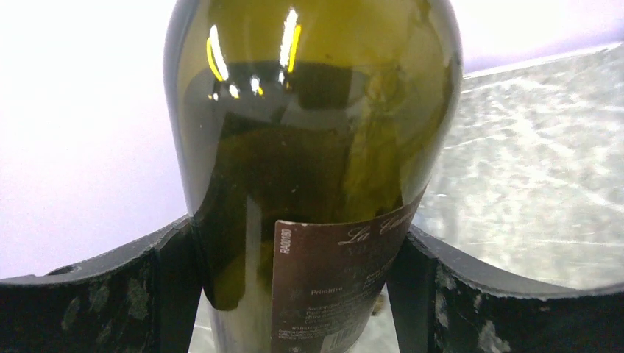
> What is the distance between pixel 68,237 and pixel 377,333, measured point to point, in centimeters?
47.4
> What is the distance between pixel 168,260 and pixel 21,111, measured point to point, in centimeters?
51.6
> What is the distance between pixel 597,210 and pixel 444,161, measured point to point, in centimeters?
18.9
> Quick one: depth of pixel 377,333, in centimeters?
37.3
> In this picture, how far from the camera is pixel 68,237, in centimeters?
48.2
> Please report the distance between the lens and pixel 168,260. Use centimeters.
10.2
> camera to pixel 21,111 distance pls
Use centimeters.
44.5
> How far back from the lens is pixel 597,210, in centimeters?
32.6
